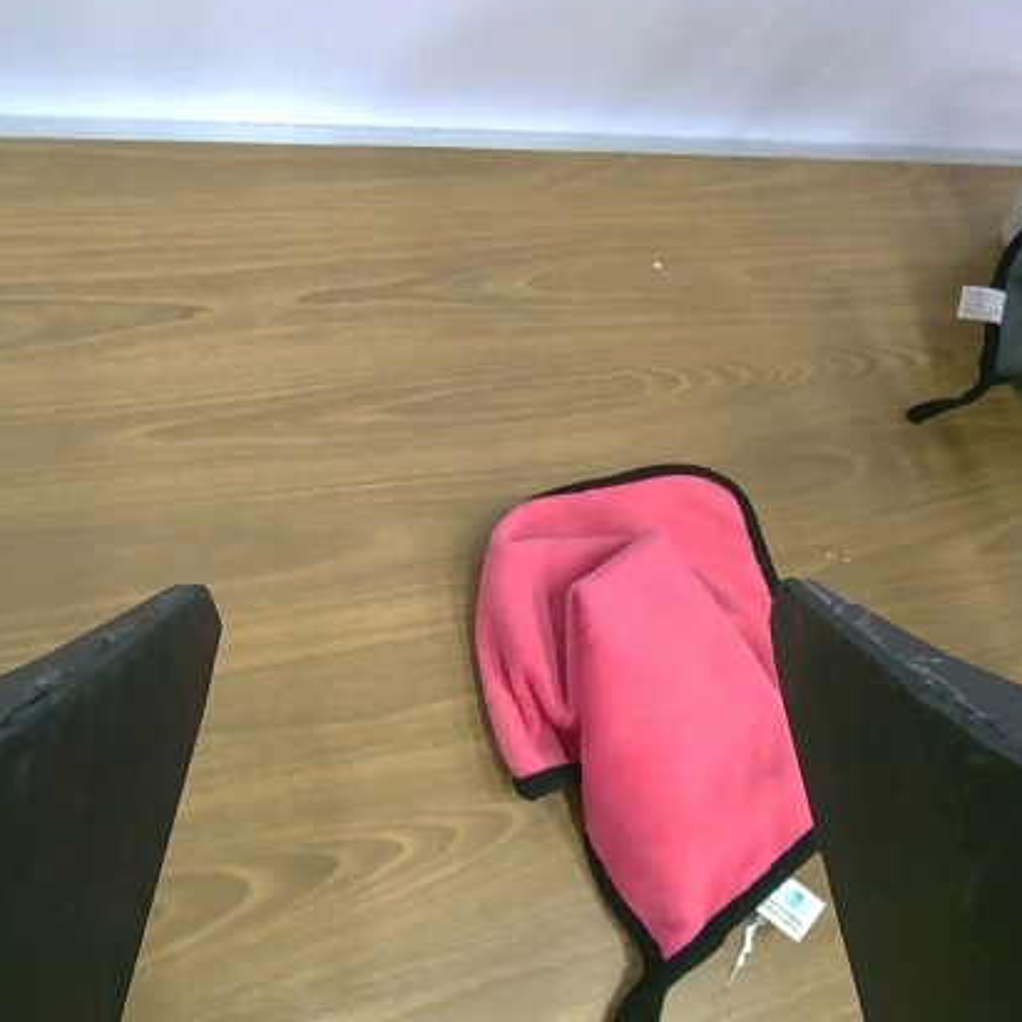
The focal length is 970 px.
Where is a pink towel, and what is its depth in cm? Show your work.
Position in the image: (622, 615)
Edges: (601, 481), (690, 968)
Span in pixels = sqrt((690 - 601)^2 + (968 - 481)^2) = 495 px
Actual span: about 23.2 cm
Distance from the camera = focal length * actual span / span in pixels = 970 * 23.2 / 495 = 45.5 cm
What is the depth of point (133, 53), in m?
0.532
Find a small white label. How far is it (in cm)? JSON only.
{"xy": [980, 304], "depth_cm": 61.1}
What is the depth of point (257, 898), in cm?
38.1
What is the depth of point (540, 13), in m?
0.576
